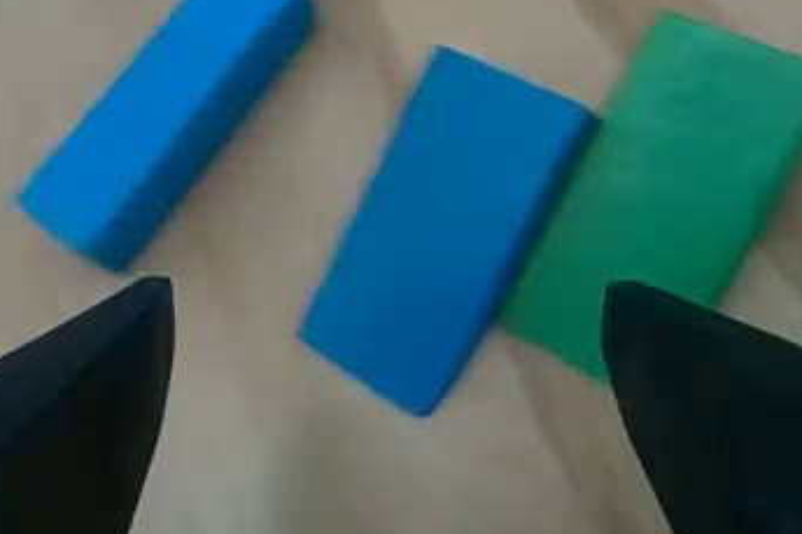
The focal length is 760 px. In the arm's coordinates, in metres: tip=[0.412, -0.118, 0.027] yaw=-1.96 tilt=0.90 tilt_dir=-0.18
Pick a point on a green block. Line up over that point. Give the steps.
Green block: pixel (716, 106)
Spot straight below the gripper: (420, 372)
Error right in the picture ≈ 0.052 m
Error up in the picture ≈ 0.036 m
Picture right, in the arm's axes = (cos(yaw), sin(yaw)) = (cos(-1.96), sin(-1.96)) = (-0.379, -0.925)
Picture up, in the arm's axes = (-sin(yaw), cos(yaw)) = (0.925, -0.379)
Move = error right × picture right + error up × picture up = 0.052 × (-0.379, -0.925) + 0.036 × (0.925, -0.379) = (0.014, -0.062) m
Goal = tip + move = (0.412, -0.118) + (0.014, -0.062) = (0.426, -0.180) m
Length of the move = √(0.014² + (-0.062)²) = 0.064 m
Lined up before the move (within 0.02 m)? 0.064 ≥ 0.02, so no
